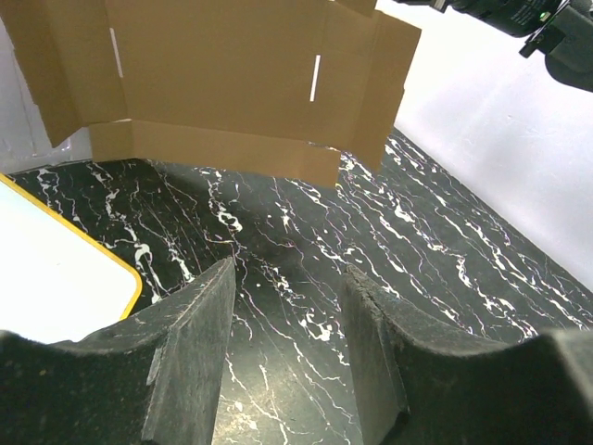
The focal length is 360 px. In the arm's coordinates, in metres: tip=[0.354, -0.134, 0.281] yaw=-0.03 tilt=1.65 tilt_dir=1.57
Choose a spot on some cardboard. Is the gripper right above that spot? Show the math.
Cardboard: at (235, 106)
Where the gripper would land: (198, 442)
Offset right in the image ≈ -0.038 m (measured parallel to the ground, though from here the point appears right of the landing spot)
Offset up in the image ≈ 0.319 m
Image right, in the arm's axes = (cos(yaw), sin(yaw)) = (cos(-0.03), sin(-0.03)) = (1.000, -0.030)
Image up, in the arm's axes = (-sin(yaw), cos(yaw)) = (0.030, 1.000)
Move = offset right × image right + offset up × image up = -0.038 × (1.000, -0.030) + 0.319 × (0.030, 1.000) = (-0.028, 0.320) m
New position = tip + move = (0.354, -0.134) + (-0.028, 0.320) = (0.326, 0.186) m
Distance to move = √((-0.028)² + 0.320²) = 0.321 m
Lined up (within 0.02 m)? 0.321 ≥ 0.02, so no
